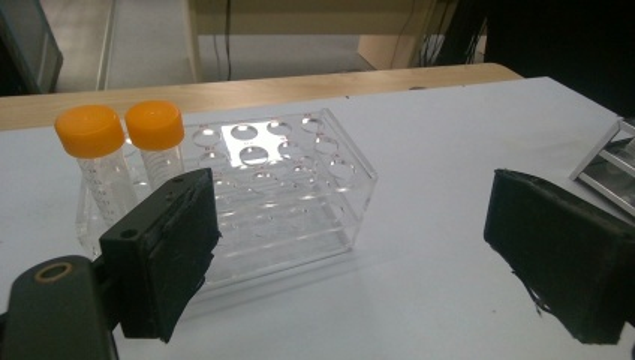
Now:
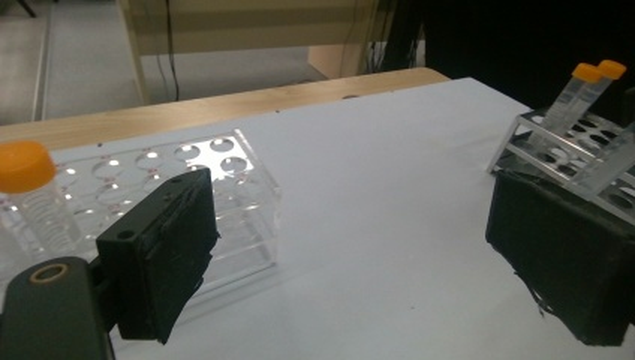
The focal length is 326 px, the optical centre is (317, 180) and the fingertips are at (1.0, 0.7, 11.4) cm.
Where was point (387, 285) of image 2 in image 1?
[465, 284]
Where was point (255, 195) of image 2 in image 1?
[350, 178]
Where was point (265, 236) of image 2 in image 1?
[347, 220]
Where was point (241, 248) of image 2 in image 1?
[324, 230]
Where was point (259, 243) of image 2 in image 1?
[341, 227]
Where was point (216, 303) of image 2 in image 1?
[290, 283]
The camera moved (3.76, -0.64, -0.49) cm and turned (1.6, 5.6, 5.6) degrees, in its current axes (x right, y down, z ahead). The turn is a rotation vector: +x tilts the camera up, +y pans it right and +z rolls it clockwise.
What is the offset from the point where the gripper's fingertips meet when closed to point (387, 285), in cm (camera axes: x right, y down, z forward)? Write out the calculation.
Match in image 1: (465, 284)
Lens distortion: small
Corrected for the turn = (465, 284) rotated by (-1.6, -5.6, -5.6) degrees = (439, 277)
Shift in x = 439 - 387 = 52 px
Pixels from centre = 439 - 317 = 122 px
Depth = (focal length * move right - pixels from centre * move ahead) / shift = (326 * 3.76 - 122 * (-0.49)) / 52 = (1225.76 - (-59.78)) / 52 = 1285.54 / 52 = 24.7 cm
Right of the camera = (x - centre x) * depth / focal length = (387 - 317) * 24.7 / 326 = 5.3 cm
Down from the camera = (y - centre y) * depth / focal length = (285 - 180) * 24.7 / 326 = 8.0 cm
From the fingertips = (right, down, depth) - fingertips = (5.3, 8.0, 24.7) - (1.0, 0.7, 11.4) = (4.3, 7.3, 13.3) cm
Between the fingers? no
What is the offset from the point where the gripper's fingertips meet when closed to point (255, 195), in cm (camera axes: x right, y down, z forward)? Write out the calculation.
Match in image 1: (350, 178)
Lens distortion: small
Corrected for the turn = (350, 178) rotated by (-1.6, -5.6, -5.6) degrees = (318, 185)
Shift in x = 318 - 255 = 63 px
Pixels from centre = 318 - 317 = 1 px
Depth = (focal length * move right - pixels from centre * move ahead) / shift = (326 * 3.76 - 1 * (-0.49)) / 63 = (1225.76 - (-0.49)) / 63 = 1226.25 / 63 = 19.5 cm
Right of the camera = (x - centre x) * depth / focal length = (255 - 317) * 19.5 / 326 = -3.7 cm
Down from the camera = (y - centre y) * depth / focal length = (195 - 180) * 19.5 / 326 = 0.9 cm
From the fingertips = (right, down, depth) - fingertips = (-3.7, 0.9, 19.5) - (1.0, 0.7, 11.4) = (-4.7, 0.2, 8.1) cm
Between the fingers? no
